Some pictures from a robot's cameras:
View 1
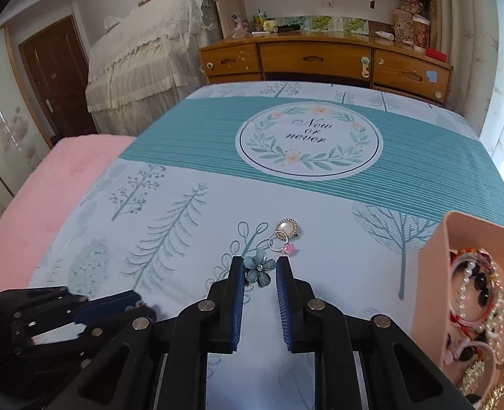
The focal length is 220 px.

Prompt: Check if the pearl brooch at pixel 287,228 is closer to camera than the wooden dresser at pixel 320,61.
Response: Yep

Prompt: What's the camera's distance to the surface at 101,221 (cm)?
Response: 23.9 centimeters

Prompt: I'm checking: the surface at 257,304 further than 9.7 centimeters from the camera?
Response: Yep

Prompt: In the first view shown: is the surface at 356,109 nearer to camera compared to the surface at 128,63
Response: Yep

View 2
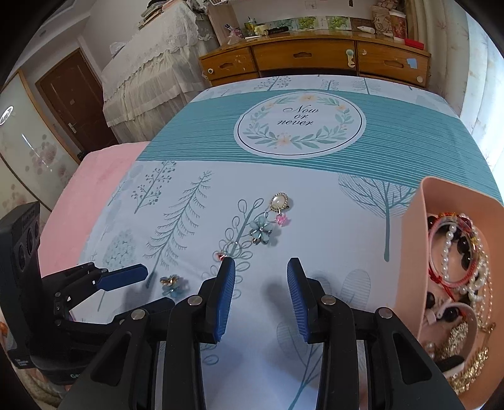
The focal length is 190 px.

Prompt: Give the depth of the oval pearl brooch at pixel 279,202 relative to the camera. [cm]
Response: 18.0 centimeters

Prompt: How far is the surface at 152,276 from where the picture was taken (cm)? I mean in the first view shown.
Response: 17.3 centimeters

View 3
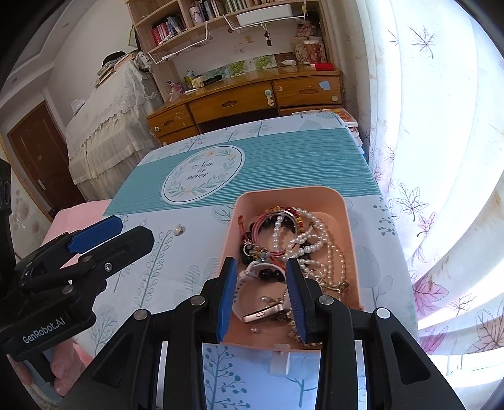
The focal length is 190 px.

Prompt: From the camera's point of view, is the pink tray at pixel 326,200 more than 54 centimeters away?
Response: Nope

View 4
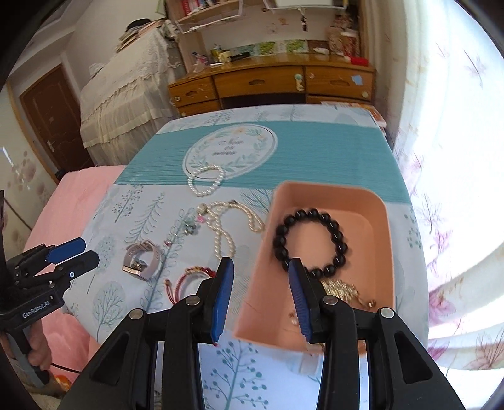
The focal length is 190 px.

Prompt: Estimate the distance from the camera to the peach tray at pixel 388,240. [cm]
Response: 15.7 centimeters

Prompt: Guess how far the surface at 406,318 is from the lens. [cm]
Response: 14.2 centimeters

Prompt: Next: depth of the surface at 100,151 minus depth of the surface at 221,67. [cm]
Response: 56.4 centimeters

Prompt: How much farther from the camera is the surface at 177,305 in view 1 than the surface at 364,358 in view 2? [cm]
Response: 5.8 centimeters

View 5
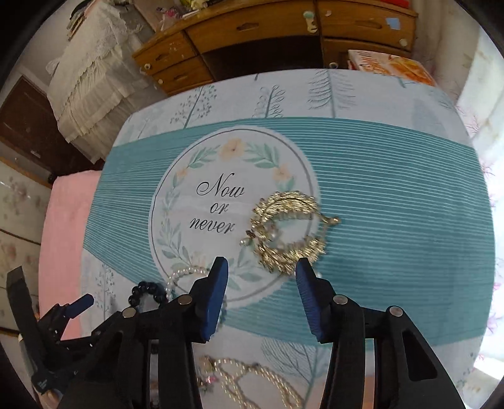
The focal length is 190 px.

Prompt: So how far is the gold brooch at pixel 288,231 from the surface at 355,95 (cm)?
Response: 18.7 centimeters

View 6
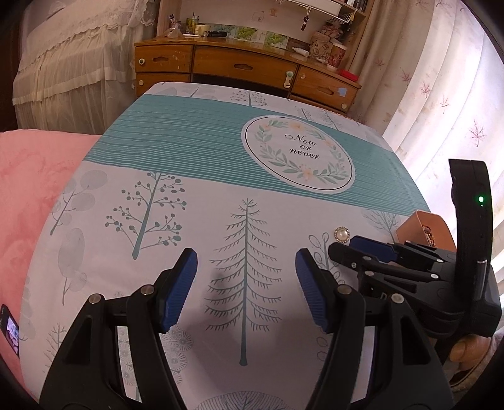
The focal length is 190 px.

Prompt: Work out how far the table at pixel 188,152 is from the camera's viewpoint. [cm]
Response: 24.3 centimeters

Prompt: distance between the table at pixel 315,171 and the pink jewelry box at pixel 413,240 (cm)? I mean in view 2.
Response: 12.2 centimeters

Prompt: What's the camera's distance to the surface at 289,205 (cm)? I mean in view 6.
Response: 21.6 centimeters

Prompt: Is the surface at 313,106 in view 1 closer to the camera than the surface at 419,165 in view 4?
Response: Yep

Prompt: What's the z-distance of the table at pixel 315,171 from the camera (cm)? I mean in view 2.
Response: 19.5 centimeters

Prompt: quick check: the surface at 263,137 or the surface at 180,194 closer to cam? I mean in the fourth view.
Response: The surface at 180,194

